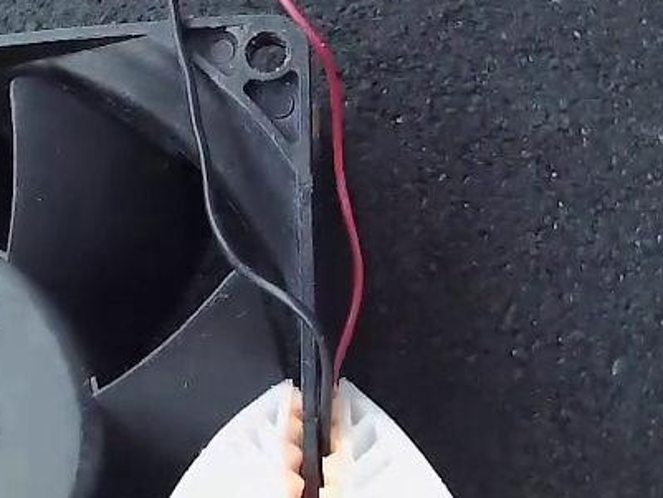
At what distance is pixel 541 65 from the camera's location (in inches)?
5.79

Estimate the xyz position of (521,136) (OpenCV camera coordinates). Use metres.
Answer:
(0.031, -0.018, 0.146)

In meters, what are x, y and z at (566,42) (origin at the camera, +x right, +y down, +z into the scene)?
(0.040, -0.035, 0.148)

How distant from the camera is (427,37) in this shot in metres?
0.148

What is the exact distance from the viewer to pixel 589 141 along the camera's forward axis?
145mm

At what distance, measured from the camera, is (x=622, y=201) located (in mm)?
144

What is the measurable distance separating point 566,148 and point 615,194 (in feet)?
0.037

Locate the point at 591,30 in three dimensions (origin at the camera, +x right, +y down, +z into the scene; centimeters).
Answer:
(4.5, -3.8, 14.8)

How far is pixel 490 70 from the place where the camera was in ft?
0.483

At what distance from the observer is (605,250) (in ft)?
0.467

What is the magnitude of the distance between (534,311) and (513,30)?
0.047m

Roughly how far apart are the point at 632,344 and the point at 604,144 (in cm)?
3.3

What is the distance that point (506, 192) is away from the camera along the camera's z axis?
0.474 ft

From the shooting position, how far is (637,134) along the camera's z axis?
0.145 metres

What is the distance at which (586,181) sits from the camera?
0.474 feet
